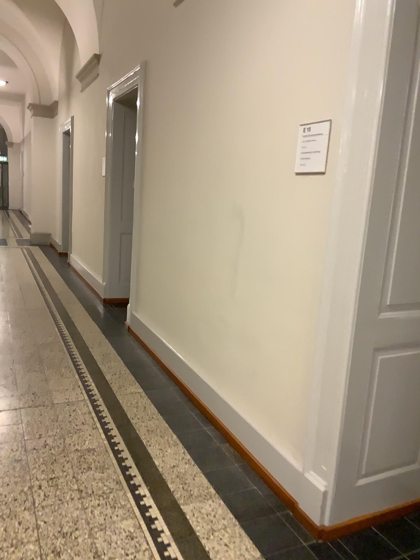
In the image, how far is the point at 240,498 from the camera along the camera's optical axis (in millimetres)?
2176

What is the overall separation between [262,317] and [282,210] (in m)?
0.57

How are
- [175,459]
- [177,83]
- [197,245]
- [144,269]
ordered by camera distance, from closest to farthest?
1. [175,459]
2. [197,245]
3. [177,83]
4. [144,269]

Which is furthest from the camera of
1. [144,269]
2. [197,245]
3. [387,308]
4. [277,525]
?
[144,269]

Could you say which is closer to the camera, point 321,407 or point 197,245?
point 321,407

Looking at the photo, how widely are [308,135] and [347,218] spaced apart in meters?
0.49

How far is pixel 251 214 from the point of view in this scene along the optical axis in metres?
2.51

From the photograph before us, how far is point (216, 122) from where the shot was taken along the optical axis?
9.44 ft

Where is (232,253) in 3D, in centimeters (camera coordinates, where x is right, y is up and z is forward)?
(13, 12, 272)

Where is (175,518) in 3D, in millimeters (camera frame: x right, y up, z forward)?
(-149, -1068, 2027)

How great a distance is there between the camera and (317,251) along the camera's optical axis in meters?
2.03

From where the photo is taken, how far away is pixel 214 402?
2.85 m

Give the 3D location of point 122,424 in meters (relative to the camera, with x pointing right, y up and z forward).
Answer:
(-0.52, -0.91, 2.79)

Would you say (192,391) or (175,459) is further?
(192,391)

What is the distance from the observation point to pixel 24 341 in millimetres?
4121

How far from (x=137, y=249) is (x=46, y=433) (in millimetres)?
2070

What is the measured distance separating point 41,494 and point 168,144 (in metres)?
2.62

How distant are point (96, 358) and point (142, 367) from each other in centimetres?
41

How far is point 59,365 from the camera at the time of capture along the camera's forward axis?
3650mm

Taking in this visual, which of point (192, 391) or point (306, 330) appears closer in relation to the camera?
point (306, 330)

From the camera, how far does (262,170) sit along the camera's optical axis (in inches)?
94.8

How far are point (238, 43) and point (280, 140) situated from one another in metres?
0.77

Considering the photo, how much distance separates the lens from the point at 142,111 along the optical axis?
14.5 feet
